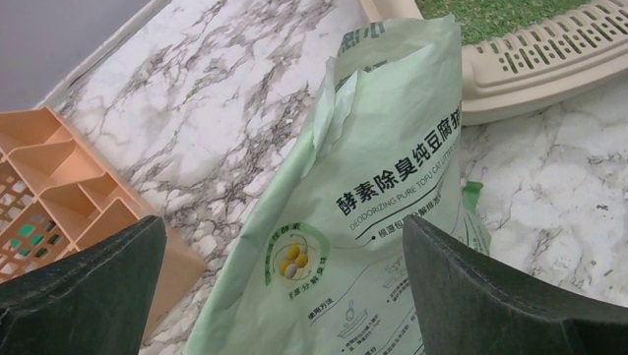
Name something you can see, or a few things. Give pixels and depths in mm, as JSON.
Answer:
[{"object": "bag", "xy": [364, 226], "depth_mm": 252}]

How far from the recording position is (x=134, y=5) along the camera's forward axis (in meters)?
0.65

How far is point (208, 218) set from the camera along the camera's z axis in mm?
485

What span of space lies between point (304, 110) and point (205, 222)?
0.574 feet

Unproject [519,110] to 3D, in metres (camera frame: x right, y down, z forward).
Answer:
(0.186, -0.061, 0.388)

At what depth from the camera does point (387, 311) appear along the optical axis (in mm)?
287

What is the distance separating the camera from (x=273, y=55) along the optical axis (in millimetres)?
552

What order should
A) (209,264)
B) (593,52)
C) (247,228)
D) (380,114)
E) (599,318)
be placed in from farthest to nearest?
(209,264)
(593,52)
(380,114)
(247,228)
(599,318)

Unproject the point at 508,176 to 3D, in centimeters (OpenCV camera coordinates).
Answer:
(19.3, -0.1, 42.7)

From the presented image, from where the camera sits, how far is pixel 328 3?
1.853 feet

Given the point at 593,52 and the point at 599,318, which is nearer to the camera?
the point at 599,318

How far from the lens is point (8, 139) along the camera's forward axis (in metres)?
0.51

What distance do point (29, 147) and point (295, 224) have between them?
1.344 feet

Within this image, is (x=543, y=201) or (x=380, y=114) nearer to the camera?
(x=380, y=114)

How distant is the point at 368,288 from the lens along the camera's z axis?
279mm

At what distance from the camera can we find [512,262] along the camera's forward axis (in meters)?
0.40

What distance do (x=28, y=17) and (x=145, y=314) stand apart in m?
0.60

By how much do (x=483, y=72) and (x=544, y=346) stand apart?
346 millimetres
